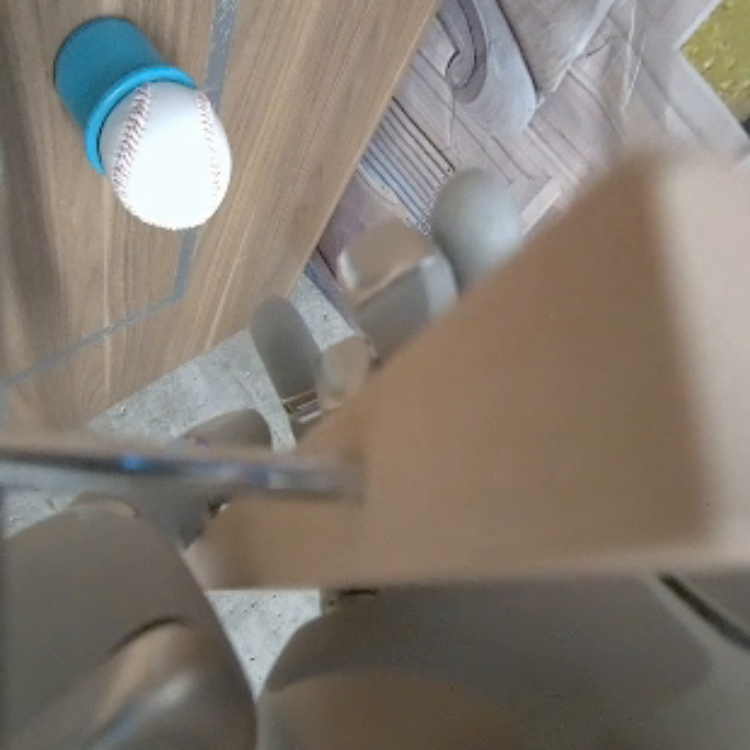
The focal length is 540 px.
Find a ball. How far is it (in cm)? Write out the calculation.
Position in the image: (165, 146)
Edge pixels: (110, 175), (225, 136)
Size in pixels = √((225 - 110)² + (175 - 136)²) = 121 px
Actual size ≈ 6.5 cm
Distance = focal length × actual size / size in pixels = 540 × 6.5 / 121 = 29.0 cm
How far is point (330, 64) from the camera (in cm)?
47.2
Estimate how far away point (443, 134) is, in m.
0.61
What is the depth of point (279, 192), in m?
0.60
